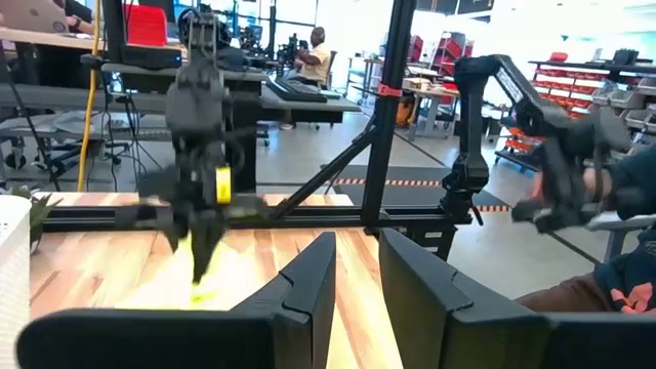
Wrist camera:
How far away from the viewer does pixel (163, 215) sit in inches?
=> 15.3
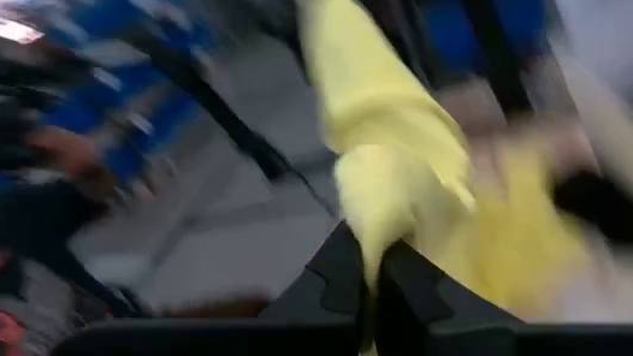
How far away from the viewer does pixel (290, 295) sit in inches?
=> 2.6
